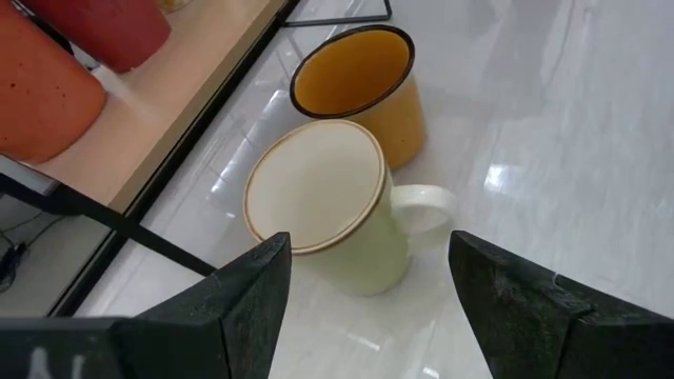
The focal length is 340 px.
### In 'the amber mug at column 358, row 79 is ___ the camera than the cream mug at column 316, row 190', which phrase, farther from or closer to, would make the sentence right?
farther from

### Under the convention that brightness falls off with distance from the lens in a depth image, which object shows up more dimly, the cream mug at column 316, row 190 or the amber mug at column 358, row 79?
the amber mug

